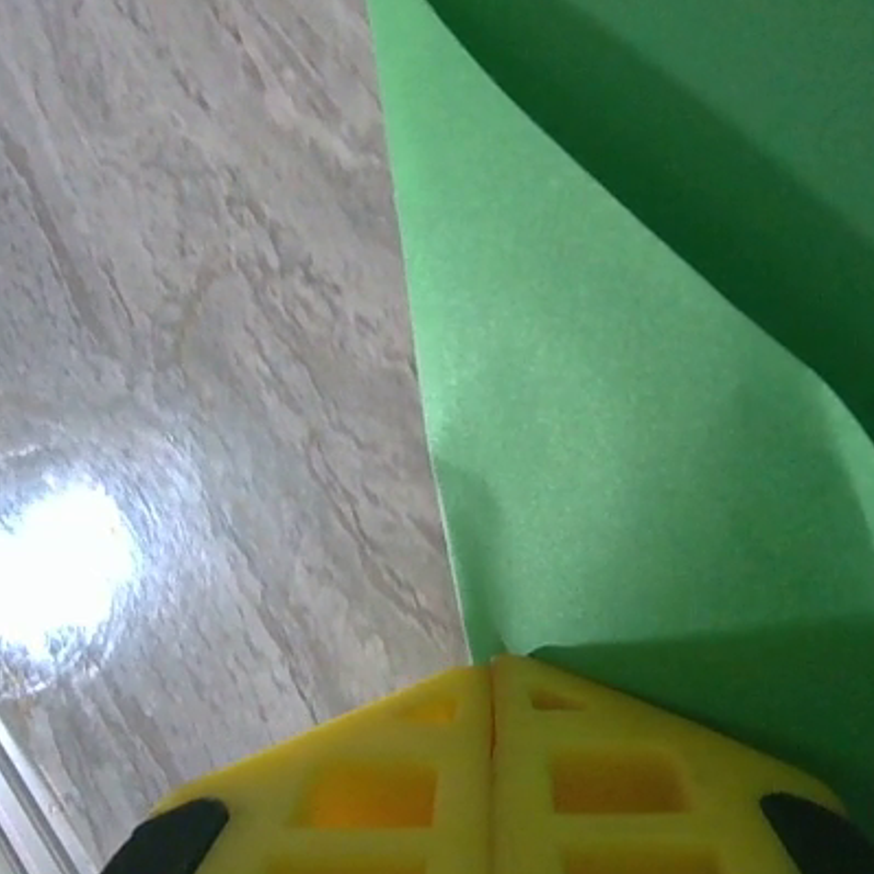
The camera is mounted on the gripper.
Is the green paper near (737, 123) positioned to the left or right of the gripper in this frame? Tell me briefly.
From what I can see, right.
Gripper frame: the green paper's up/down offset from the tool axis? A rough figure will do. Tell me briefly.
A correction of 0.06 metres up.
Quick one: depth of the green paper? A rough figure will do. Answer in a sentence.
Its depth is about 0.07 metres.
